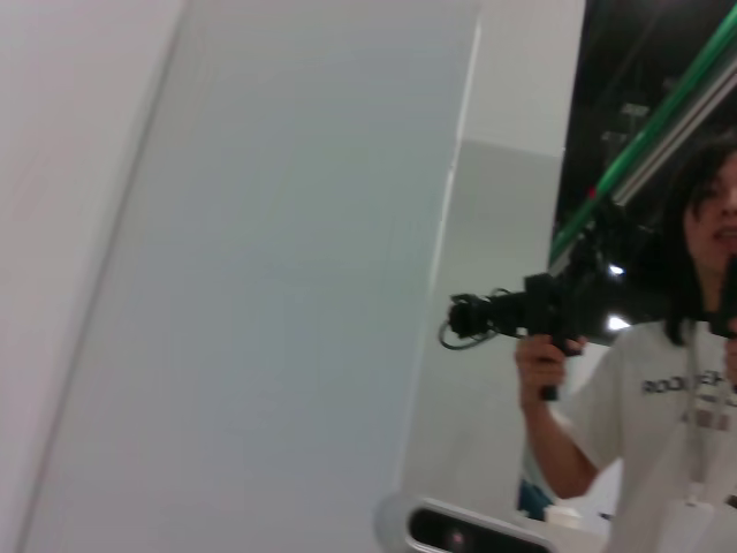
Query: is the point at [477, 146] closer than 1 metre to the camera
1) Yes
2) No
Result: 2
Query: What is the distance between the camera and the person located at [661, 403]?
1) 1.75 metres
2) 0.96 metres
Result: 2
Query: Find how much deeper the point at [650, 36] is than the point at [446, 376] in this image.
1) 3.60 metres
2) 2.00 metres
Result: 2
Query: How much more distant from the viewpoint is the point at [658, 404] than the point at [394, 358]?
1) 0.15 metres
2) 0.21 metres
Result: 2
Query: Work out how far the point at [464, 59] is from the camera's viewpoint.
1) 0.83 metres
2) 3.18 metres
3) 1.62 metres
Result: 1
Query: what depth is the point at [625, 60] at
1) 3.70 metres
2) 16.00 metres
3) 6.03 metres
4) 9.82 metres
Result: 1
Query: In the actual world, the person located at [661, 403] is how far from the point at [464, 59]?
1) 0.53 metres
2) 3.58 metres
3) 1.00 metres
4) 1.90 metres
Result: 1
